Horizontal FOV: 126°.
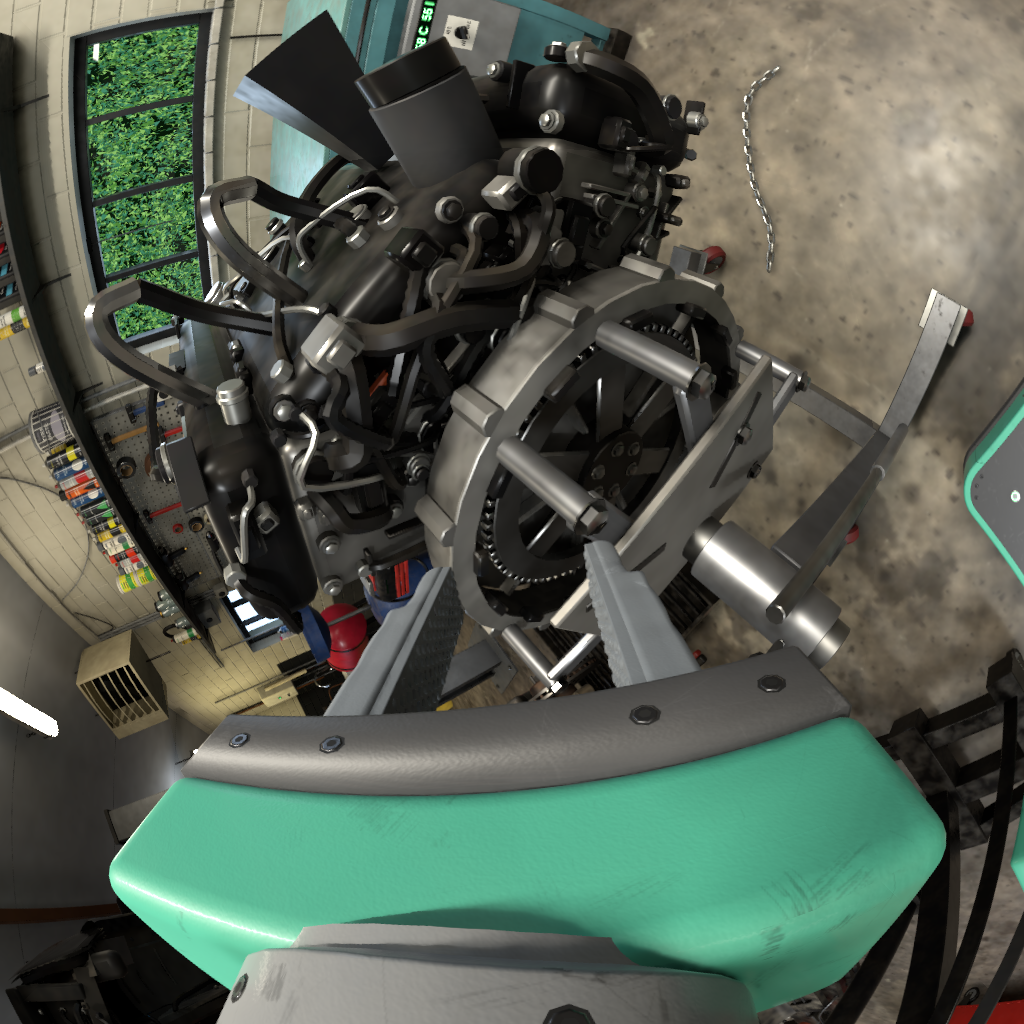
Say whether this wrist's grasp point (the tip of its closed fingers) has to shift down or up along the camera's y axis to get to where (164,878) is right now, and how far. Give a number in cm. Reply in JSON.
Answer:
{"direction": "down", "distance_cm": 2.0}

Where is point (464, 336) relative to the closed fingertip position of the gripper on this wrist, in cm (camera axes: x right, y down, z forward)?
(-4.0, -16.1, 15.0)

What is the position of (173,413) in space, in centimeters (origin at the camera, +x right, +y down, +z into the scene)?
(-165.4, -48.1, 181.3)

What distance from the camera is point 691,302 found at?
15.26 inches

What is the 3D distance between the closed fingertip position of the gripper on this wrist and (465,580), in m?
0.248

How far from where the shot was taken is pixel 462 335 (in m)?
0.334

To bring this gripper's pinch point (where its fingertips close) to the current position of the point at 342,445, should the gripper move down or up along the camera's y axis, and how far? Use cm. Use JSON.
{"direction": "up", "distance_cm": 7.7}

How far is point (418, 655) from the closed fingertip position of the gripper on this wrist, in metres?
0.068

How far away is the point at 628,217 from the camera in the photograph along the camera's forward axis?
38.0 cm

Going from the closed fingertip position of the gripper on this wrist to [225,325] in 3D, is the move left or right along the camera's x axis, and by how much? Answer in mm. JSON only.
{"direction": "left", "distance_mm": 260}

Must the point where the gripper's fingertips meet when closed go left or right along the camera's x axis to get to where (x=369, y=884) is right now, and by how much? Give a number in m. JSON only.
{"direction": "left", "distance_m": 0.020}

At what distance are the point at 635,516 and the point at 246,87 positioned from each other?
0.707 meters

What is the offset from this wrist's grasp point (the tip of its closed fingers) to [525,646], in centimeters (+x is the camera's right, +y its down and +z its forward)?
(1.1, 12.6, 33.5)

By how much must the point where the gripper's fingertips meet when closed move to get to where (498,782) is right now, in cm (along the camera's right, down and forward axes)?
(-0.6, 0.8, -12.9)

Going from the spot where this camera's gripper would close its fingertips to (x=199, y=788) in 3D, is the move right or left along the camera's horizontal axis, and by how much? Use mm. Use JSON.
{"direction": "left", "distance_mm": 55}

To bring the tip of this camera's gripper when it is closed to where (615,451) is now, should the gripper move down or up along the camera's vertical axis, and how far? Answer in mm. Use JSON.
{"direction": "up", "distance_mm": 93}

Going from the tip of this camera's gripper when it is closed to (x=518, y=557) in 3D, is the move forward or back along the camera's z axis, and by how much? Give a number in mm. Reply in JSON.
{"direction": "forward", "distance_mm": 326}

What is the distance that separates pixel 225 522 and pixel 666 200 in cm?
51.6

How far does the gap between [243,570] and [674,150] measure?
56.4 cm

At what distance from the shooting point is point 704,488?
392mm
